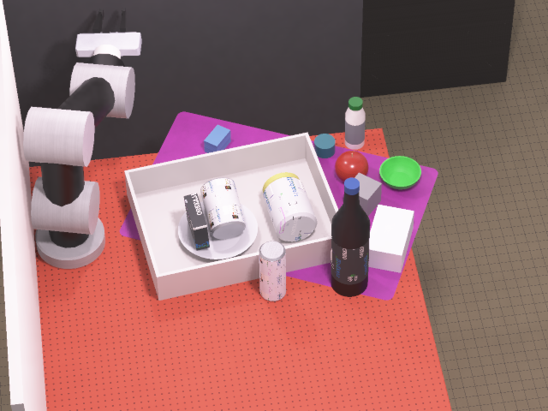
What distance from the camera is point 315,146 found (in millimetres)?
4047

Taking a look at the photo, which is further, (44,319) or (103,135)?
(103,135)

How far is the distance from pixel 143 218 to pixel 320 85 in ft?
2.304

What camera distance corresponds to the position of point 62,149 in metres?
3.649

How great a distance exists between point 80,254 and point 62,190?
16.9cm

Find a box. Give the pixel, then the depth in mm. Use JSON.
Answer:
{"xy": [390, 238], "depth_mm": 3830}

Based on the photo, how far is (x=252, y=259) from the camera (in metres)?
3.789

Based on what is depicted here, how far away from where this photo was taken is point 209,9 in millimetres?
4215

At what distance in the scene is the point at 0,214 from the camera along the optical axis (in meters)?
3.205

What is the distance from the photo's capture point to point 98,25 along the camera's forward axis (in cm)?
407.7

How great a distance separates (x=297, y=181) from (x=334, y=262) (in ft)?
0.784

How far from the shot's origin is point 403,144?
17.116 ft

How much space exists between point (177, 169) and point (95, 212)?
23.2cm

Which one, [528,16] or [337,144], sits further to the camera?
[528,16]

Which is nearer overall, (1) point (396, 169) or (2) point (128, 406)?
(2) point (128, 406)

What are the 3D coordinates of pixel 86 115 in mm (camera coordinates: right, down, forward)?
(-367, -176, 3665)

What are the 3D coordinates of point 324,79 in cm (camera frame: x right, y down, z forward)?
(11.8, -29.8, 443.0)

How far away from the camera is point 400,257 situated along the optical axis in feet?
12.486

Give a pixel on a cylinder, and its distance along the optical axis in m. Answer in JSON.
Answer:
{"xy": [324, 145], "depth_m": 4.041}
